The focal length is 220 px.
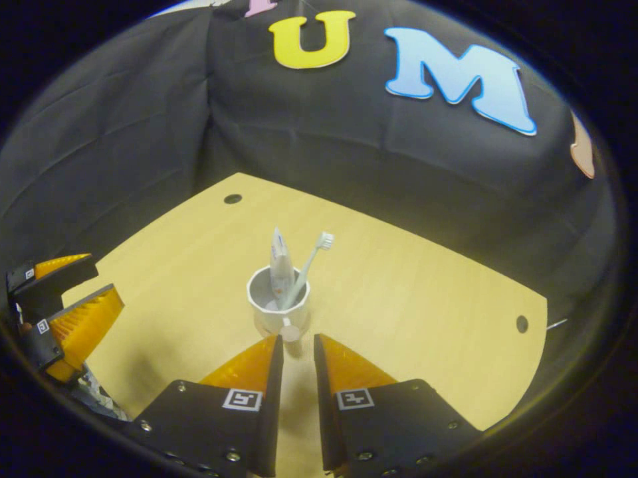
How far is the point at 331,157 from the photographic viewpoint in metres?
0.533

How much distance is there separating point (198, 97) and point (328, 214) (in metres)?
0.806

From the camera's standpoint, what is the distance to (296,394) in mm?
228

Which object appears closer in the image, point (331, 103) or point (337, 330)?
point (337, 330)

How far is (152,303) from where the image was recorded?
309 millimetres

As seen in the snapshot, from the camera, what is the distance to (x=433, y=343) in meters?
0.286

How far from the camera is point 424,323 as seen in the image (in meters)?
0.319

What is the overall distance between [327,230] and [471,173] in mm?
373

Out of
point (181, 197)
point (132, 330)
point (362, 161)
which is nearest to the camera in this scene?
point (132, 330)

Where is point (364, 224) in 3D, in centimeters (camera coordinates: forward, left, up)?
(51.6, -11.3, 4.0)

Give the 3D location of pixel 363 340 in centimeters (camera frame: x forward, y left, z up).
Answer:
(29.9, -7.4, -18.3)

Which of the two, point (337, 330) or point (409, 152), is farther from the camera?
point (409, 152)

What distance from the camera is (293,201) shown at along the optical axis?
57.2 cm

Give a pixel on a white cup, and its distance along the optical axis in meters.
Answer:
[273, 314], 0.231 meters

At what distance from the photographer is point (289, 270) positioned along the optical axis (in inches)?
9.65

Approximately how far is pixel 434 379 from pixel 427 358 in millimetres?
47

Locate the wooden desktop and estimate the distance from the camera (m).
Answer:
(405,299), 0.361 m

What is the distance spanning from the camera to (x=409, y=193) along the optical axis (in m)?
0.480

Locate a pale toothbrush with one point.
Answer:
(312, 255)

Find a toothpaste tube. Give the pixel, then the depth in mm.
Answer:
(280, 265), 232 mm

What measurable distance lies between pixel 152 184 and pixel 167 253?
1.934 feet
